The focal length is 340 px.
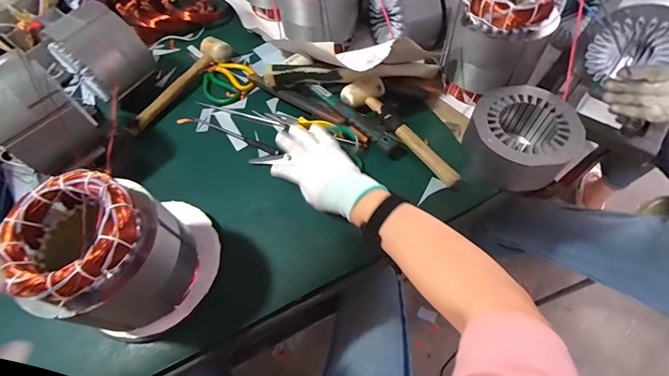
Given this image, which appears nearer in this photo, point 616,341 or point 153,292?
point 153,292

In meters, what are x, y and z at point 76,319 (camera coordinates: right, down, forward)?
(-0.247, 0.126, 0.326)

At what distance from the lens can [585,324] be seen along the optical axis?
3.779 feet

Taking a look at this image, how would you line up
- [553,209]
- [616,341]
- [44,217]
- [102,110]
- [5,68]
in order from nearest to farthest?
[44,217] → [5,68] → [102,110] → [553,209] → [616,341]

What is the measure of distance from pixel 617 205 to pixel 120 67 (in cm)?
156.4

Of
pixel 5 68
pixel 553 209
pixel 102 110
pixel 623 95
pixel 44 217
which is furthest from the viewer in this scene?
pixel 553 209

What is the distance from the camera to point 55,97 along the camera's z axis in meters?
0.472

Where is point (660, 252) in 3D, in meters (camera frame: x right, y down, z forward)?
(0.663, 0.132, 0.698)

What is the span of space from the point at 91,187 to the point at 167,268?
0.117 m

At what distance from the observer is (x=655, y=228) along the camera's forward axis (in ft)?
2.370

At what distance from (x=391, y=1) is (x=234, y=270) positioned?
547 mm

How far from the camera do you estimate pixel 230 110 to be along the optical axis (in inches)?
26.52

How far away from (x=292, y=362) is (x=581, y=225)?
93.1cm

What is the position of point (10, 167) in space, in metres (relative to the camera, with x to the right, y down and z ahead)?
(-0.583, -0.036, 0.615)

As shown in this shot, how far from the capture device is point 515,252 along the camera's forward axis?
86.9cm

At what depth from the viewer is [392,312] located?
0.616 meters

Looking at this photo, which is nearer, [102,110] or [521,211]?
[102,110]

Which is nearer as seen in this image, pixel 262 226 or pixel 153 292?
pixel 153 292

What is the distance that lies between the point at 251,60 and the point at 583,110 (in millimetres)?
655

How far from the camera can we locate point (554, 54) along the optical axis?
661 mm

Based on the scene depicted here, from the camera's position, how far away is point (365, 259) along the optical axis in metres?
0.480

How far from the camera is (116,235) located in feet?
1.085

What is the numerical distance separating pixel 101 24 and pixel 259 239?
46.0cm
